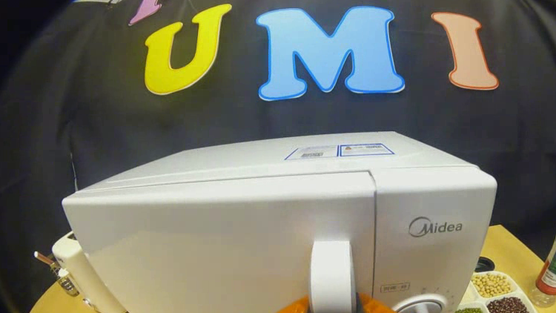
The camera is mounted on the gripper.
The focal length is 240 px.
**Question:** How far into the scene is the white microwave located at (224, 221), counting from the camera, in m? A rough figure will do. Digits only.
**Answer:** 0.13

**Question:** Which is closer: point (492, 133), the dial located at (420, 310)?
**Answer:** dial located at (420, 310)

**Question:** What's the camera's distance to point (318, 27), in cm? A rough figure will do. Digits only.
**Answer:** 53

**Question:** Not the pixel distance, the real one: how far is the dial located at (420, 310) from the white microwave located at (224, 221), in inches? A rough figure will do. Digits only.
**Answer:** 6

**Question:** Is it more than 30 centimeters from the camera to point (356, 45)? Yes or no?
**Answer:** yes

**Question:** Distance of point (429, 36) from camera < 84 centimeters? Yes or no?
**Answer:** yes

